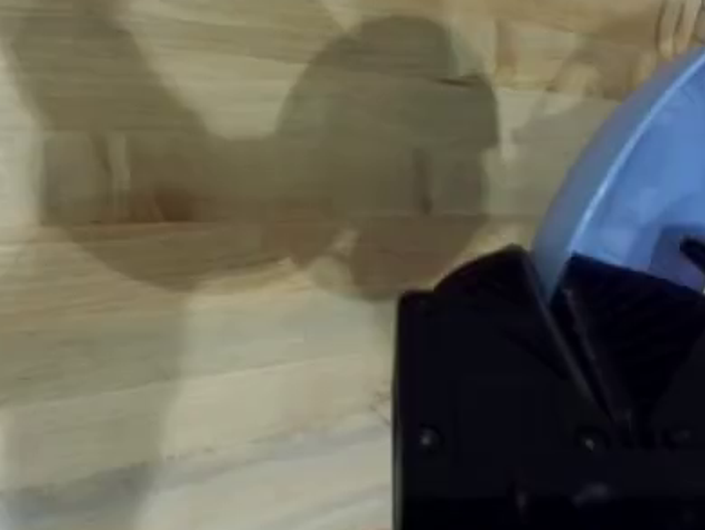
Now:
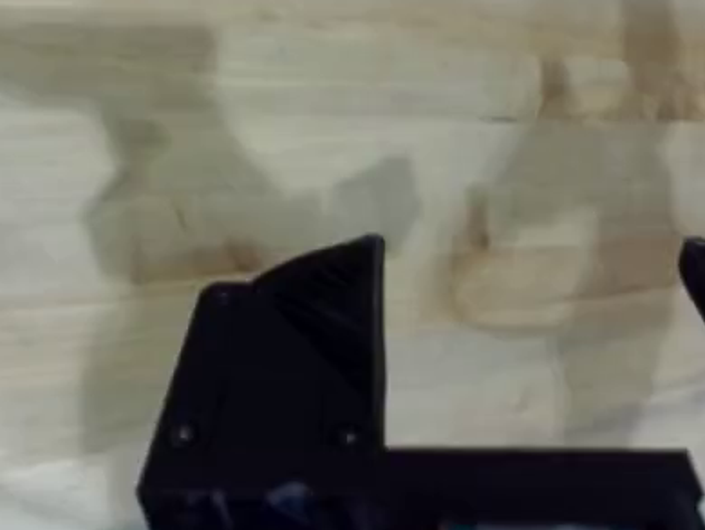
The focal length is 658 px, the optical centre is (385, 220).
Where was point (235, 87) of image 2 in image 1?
[173, 18]
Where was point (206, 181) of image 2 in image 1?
[134, 120]
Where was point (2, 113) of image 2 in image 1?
out of view
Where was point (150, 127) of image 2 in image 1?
[73, 53]
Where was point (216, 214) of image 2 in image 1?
[142, 156]
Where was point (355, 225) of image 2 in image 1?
[296, 180]
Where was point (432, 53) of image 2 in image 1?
[387, 4]
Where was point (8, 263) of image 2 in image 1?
out of view
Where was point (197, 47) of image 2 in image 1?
out of view
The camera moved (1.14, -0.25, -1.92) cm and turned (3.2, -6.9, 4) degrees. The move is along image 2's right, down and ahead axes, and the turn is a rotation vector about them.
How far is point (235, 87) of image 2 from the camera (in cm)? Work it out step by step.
Match in image 1: (173, 18)
Lens distortion: small
With the camera's turn undone = (173, 18) rotated by (-3.2, 6.9, -4) degrees = (248, 75)
Shift in x = 248 - 235 = 13 px
Pixels from centre = 248 - 385 = -137 px
Depth = (focal length × move right - pixels from centre × move ahead) / shift = (658 × 1.14 - (-137) × (-1.92)) / 13 = (750.12 - 263.04) / 13 = 487.08 / 13 = 37.5 cm
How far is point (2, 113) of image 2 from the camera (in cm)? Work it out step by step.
Match in image 1: out of view, so can't triangulate
Estimated depth ≈ 32.6 cm
